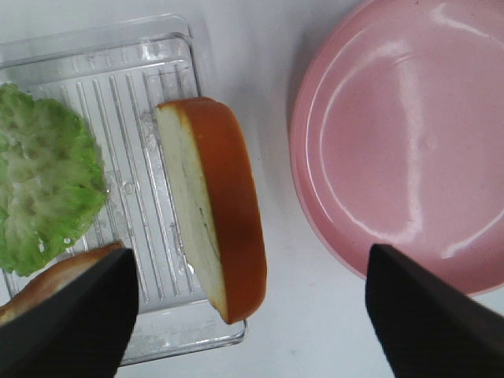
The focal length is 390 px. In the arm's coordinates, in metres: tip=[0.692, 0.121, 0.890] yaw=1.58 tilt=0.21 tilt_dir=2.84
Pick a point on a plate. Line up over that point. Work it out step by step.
Plate: at (398, 127)
Spot straight below the gripper: (244, 246)
Offset right in the picture ≈ 0.115 m
Offset up in the picture ≈ 0.038 m
Picture right, in the arm's axes = (cos(yaw), sin(yaw)) = (cos(1.58), sin(1.58)) = (-0.009, 1.000)
Picture up, in the arm's axes = (-sin(yaw), cos(yaw)) = (-1.000, -0.009)
Move = offset right * picture right + offset up * picture up = 0.115 * (-0.009, 1.000) + 0.038 * (-1.000, -0.009) = (-0.039, 0.115) m
New position = tip + move = (0.692, 0.121) + (-0.039, 0.115) = (0.653, 0.236) m
Distance to move = sqrt((-0.039)^2 + 0.115^2) = 0.121 m
Lined up before moving (within 0.02 m)? 0.121 >= 0.02, so no
